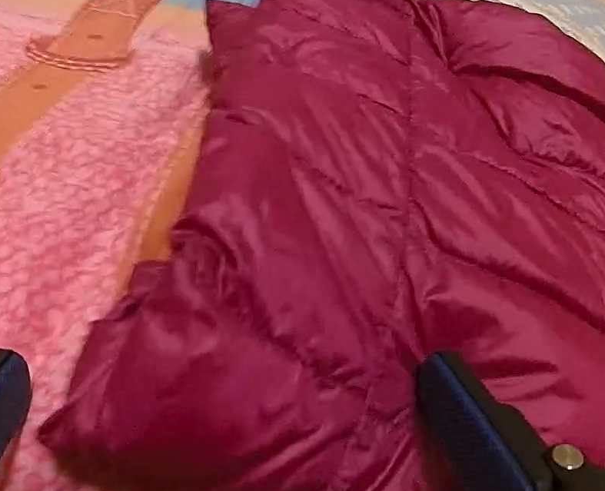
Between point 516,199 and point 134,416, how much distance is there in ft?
0.404

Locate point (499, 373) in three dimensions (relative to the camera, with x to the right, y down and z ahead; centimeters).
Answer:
(5.0, 3.2, 10.8)

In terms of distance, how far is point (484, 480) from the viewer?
7.7 centimetres

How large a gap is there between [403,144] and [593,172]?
99mm

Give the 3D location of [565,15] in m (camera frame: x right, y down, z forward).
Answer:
(0.408, -0.326, 0.568)

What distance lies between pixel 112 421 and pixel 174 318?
0.083ft

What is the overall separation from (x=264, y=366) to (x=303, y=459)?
2.1 centimetres

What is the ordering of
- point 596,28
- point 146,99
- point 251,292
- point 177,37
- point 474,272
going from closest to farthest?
point 251,292, point 474,272, point 146,99, point 177,37, point 596,28

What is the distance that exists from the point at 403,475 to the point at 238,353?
4.6 cm

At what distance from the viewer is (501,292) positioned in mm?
117

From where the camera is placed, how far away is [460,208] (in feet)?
0.428

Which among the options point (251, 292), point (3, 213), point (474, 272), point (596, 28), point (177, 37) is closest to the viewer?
point (251, 292)

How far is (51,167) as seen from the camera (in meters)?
0.164

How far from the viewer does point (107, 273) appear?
0.141 m

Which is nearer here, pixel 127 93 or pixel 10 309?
pixel 10 309

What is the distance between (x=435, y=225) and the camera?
0.413 ft

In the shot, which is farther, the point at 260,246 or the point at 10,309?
the point at 10,309

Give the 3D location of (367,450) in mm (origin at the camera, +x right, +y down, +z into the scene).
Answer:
(15, 44, 95)

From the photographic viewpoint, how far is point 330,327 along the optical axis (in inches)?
3.99

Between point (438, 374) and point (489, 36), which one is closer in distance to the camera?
point (438, 374)

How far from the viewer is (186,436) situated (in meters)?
0.084

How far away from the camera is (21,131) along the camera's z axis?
0.565ft
